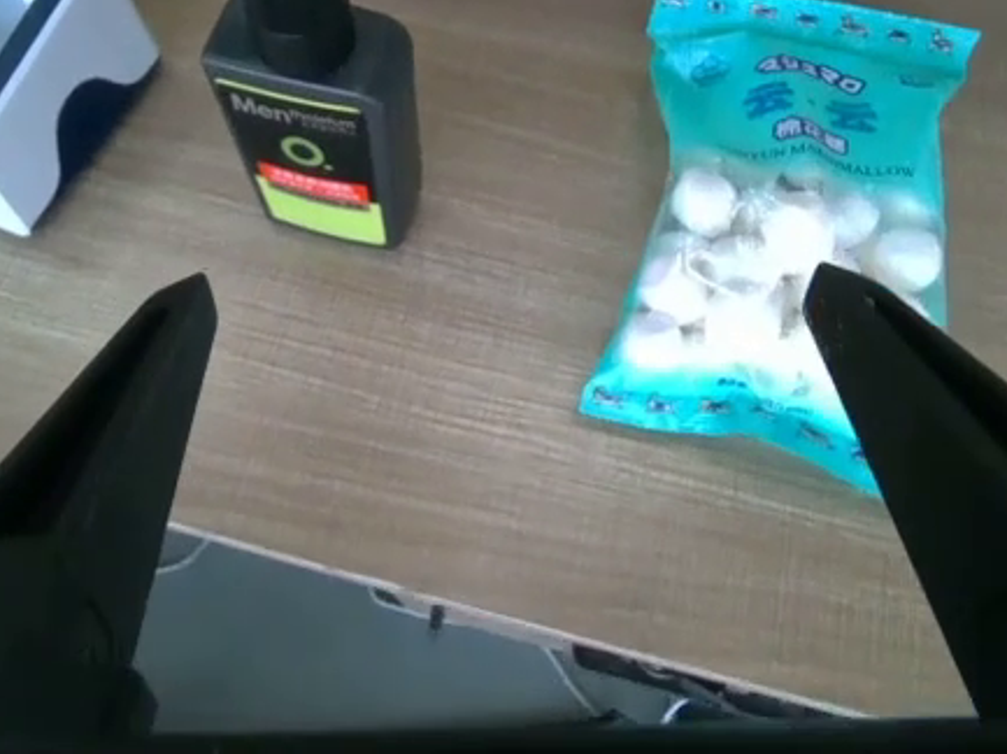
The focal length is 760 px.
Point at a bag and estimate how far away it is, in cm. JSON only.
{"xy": [805, 82], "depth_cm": 33.7}
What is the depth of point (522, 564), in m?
0.295
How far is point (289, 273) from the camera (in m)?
0.340
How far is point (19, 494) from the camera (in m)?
0.078
